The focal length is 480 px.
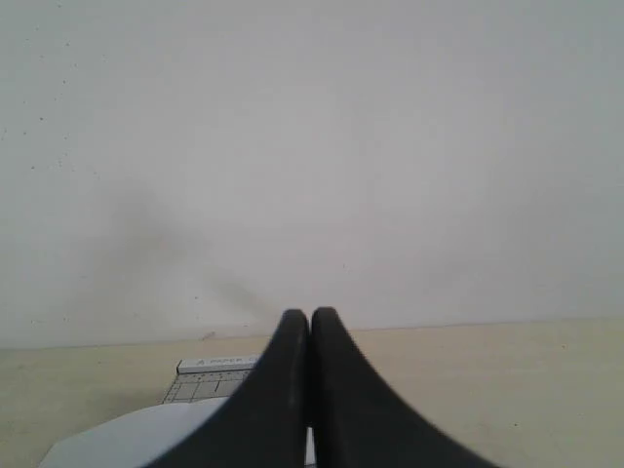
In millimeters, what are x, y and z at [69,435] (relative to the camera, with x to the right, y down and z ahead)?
(-258, 248, 529)

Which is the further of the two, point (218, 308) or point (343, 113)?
point (218, 308)

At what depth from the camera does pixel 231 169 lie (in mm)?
675

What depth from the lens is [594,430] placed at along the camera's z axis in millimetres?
475

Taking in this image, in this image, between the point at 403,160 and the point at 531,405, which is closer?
the point at 531,405

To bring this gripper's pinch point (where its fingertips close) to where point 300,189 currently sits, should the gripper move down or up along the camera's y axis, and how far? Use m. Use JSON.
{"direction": "up", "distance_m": 0.059}

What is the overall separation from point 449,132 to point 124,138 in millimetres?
447

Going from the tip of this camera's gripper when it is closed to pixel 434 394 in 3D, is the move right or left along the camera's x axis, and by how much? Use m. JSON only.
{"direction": "right", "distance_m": 0.144}

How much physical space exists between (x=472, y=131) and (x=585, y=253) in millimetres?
231

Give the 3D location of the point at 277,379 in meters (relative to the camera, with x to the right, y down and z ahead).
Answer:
(-0.005, 0.030, 0.084)

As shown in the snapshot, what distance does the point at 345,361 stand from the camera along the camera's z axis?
9.0 cm

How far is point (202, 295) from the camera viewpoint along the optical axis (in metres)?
0.721

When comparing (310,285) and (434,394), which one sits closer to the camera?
(434,394)

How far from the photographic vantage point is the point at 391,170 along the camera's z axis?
2.165 feet

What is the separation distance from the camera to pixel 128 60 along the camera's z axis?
0.652 meters

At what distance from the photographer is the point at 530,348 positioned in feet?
2.075

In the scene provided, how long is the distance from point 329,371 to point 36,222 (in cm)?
74.2

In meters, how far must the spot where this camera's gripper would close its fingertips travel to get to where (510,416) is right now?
0.475

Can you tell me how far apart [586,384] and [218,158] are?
52.8cm

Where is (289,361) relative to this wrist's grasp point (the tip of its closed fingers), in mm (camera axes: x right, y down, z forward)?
(-3, -6, -31)

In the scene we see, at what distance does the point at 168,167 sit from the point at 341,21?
307mm

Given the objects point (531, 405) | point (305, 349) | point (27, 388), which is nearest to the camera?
point (305, 349)

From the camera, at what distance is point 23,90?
67.1cm

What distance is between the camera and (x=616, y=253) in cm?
66.3

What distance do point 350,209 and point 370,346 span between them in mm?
192

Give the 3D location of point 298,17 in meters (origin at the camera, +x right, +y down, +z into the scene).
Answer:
(-0.011, -0.245, 0.624)

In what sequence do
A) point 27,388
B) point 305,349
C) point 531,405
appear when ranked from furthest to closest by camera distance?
point 27,388 → point 531,405 → point 305,349
